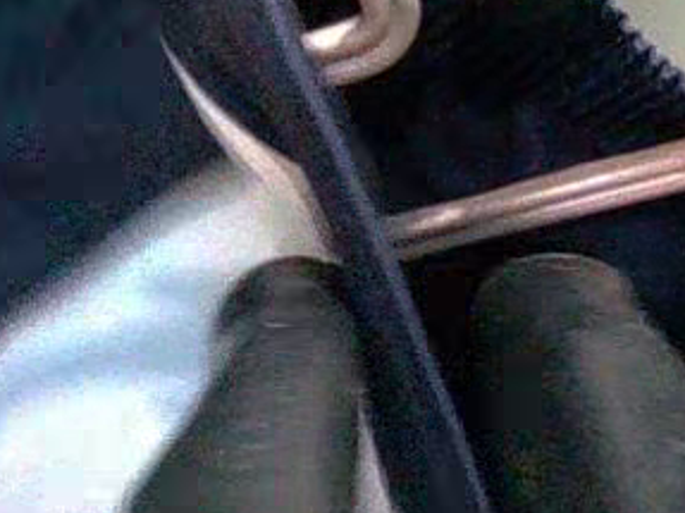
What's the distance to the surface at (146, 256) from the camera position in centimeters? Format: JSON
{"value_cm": 11.2}
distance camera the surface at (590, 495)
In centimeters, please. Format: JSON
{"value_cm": 5.7}
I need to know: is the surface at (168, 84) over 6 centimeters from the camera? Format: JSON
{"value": true}
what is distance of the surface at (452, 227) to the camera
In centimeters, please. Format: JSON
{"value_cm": 10.1}
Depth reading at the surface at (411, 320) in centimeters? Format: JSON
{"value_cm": 7.1}
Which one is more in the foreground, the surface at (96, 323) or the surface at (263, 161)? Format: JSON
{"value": "surface at (263, 161)"}
